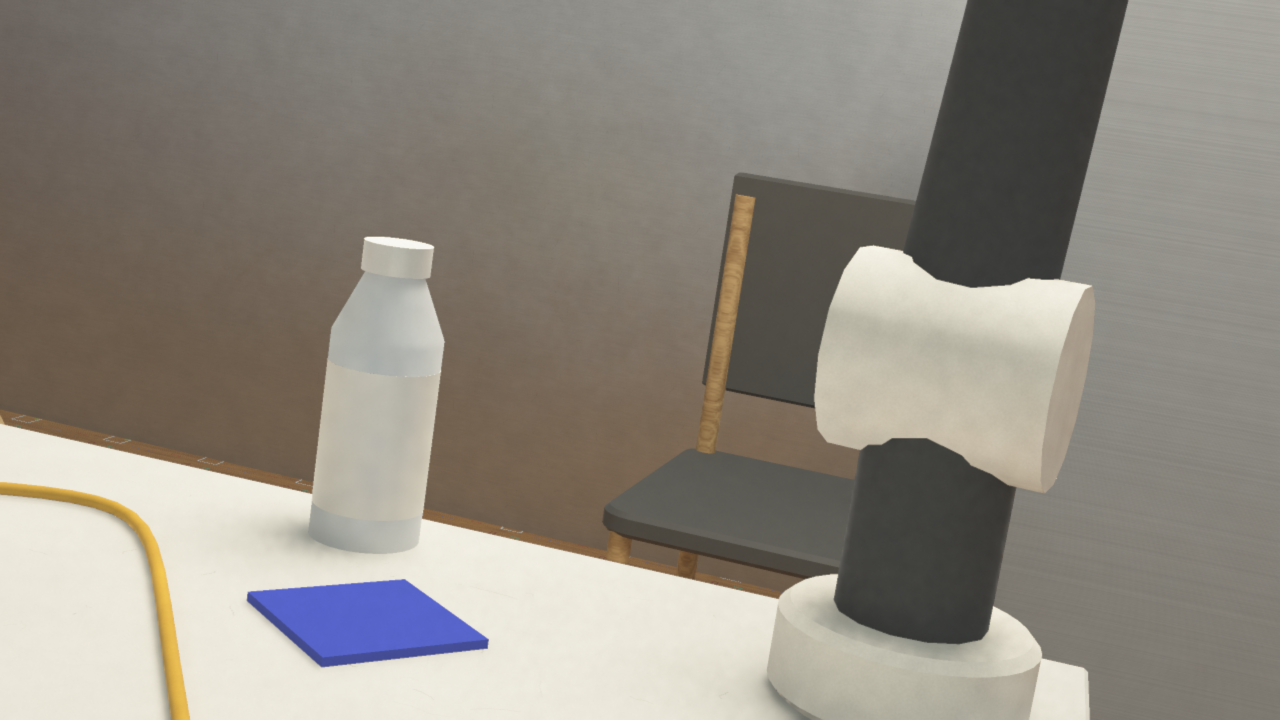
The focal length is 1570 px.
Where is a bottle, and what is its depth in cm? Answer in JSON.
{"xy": [379, 405], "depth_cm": 67.0}
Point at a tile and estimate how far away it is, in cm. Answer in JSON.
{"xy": [365, 622], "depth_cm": 59.1}
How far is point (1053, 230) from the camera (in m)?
0.56
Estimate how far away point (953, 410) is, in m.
0.54
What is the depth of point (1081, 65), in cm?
56.3
